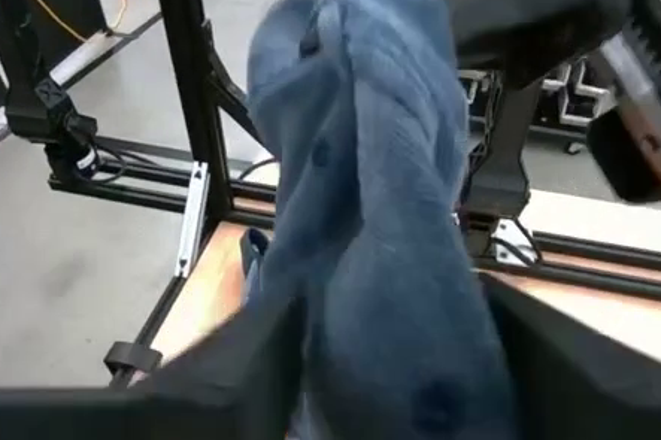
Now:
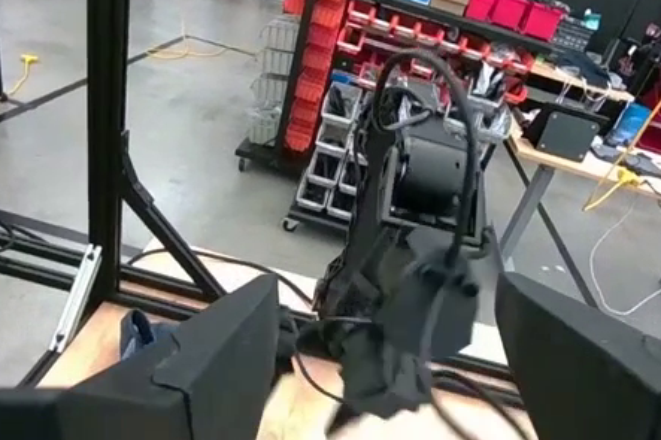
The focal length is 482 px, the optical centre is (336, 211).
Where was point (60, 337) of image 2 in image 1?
[183, 262]
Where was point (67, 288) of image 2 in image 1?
[182, 210]
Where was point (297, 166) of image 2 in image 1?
hidden
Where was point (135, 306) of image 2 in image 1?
[251, 224]
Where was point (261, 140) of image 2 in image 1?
hidden
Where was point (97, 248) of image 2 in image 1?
[203, 165]
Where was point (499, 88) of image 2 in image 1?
out of view
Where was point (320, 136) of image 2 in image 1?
hidden
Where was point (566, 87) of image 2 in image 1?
out of view
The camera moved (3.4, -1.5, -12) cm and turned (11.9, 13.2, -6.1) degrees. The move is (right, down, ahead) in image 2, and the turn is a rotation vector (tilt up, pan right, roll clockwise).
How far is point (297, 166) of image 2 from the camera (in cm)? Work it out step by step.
In image 1: hidden, so can't triangulate
Depth ≈ 306.5 cm
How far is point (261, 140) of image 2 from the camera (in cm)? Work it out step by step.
In image 1: hidden, so can't triangulate
Depth ≈ 320.2 cm
